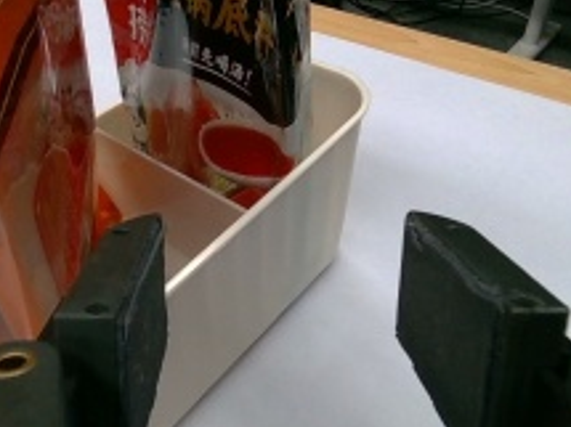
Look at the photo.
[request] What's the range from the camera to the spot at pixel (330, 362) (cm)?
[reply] 25.2 cm
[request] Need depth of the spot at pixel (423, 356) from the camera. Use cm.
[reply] 9.4 cm
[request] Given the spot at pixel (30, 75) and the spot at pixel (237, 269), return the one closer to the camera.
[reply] the spot at pixel (30, 75)
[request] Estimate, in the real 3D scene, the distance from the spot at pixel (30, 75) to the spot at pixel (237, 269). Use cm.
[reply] 9.1 cm
